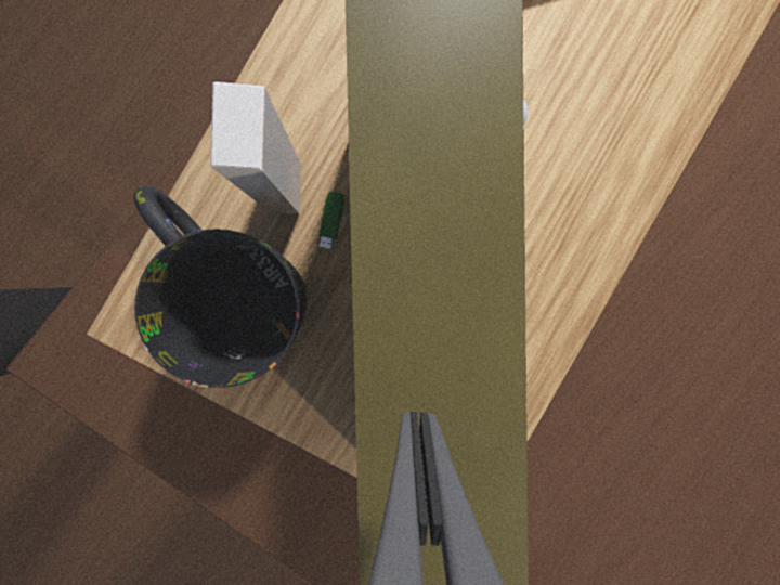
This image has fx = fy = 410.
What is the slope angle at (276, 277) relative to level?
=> Around 0°.
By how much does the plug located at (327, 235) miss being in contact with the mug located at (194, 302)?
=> Around 2 cm.
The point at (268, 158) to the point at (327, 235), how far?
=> Around 10 cm.
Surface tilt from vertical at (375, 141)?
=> Around 90°.
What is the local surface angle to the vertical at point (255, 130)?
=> Around 88°.
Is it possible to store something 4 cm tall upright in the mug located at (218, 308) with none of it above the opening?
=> Yep.
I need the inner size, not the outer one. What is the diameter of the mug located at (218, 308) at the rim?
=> Around 7 cm.
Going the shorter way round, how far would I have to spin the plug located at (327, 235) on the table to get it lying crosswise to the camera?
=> Around 79°.
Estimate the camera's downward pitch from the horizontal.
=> Around 85°.
